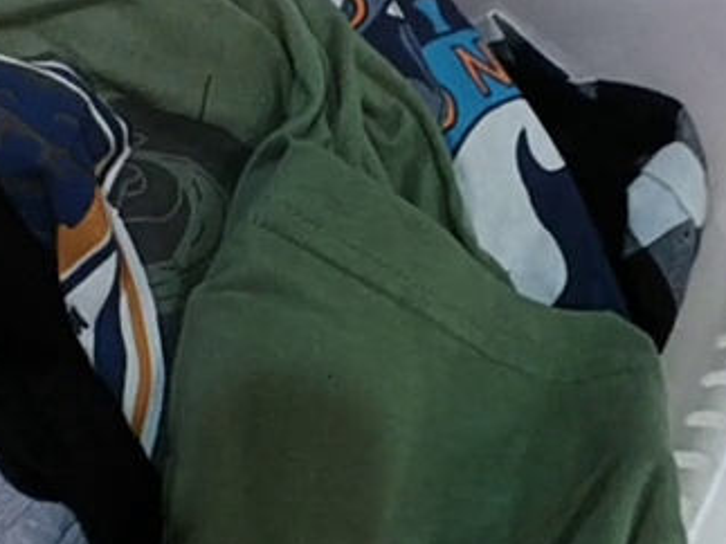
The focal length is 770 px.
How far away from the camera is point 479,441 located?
19.9 cm

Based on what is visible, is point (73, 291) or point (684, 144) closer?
point (73, 291)

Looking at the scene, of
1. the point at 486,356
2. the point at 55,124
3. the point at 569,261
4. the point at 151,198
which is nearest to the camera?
the point at 55,124

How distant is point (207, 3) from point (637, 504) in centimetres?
15.5

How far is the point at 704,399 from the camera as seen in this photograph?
0.602 feet

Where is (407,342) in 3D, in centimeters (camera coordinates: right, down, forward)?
(1.1, 1.8, 18.9)

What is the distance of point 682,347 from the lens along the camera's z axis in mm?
213

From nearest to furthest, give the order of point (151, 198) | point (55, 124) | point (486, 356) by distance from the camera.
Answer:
point (55, 124) → point (151, 198) → point (486, 356)

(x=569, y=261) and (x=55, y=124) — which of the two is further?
(x=569, y=261)

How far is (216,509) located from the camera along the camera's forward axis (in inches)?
5.54

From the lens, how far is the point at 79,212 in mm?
148

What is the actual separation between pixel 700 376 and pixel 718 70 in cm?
10.2

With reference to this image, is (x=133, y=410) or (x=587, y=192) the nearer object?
(x=133, y=410)

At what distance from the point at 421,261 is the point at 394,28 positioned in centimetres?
9.0

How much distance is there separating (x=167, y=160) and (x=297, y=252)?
4.1 cm

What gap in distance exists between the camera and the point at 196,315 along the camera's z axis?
16.1 centimetres

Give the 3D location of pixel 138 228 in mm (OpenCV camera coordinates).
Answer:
(-51, -10, 169)

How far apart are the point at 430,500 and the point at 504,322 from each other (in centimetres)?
5.4

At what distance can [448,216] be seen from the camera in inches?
8.91

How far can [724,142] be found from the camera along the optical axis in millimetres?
227

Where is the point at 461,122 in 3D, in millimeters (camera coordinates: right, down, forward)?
(31, -47, 239)

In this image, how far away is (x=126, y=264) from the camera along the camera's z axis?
16.3 centimetres

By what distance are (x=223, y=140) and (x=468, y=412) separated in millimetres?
94
